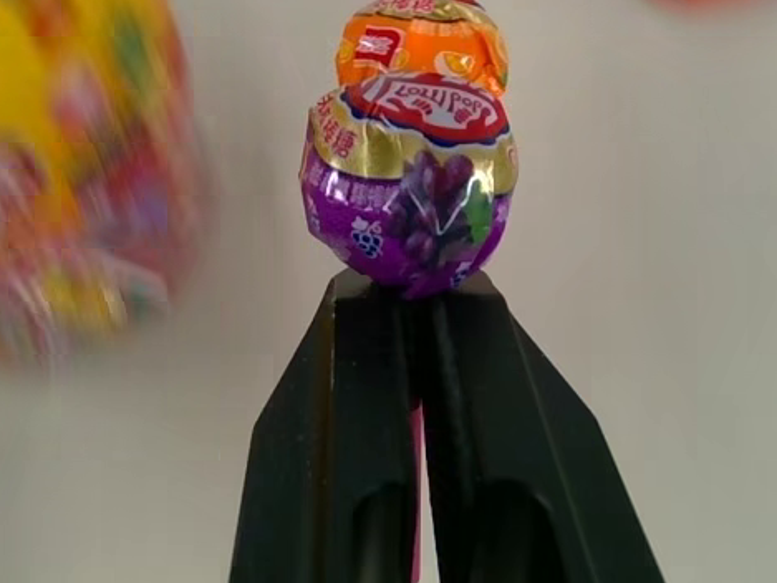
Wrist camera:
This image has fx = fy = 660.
<question>is the purple lollipop seen at (x=410, y=179) more than 3.7cm across
(yes/no)</question>
<answer>no</answer>
<question>What should the robot do to move the purple lollipop seen at (x=410, y=179) to where the orange lollipop seen at (x=423, y=37) is? Give the distances along the camera's left/right, up/down and forward/back. Round it.</question>
<answer>right: 0cm, up: 3cm, forward: 3cm</answer>
